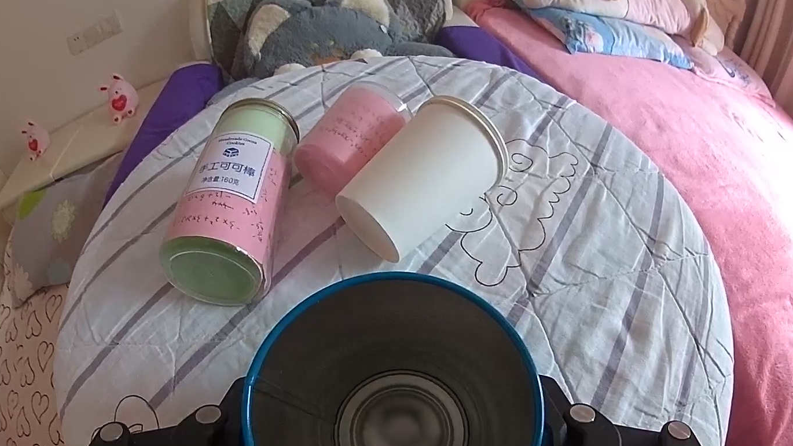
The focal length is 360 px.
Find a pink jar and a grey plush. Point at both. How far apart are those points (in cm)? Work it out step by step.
Pink jar: at (351, 139), depth ≈ 21.8 cm
Grey plush: at (317, 32), depth ≈ 72.6 cm
Difference across the image ≈ 47.7 cm
Depth difference = 72.6 - 21.8 = 50.8 cm
Total distance = √(difference across the image² + depth difference²) = √(47.7² + 50.8²) = 69.7 cm
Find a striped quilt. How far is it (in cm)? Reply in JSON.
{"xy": [602, 275], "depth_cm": 20.4}
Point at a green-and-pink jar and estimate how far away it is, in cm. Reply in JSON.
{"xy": [232, 205], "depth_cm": 17.4}
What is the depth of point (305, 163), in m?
0.23
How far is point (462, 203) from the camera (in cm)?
21.2
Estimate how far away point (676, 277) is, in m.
0.20
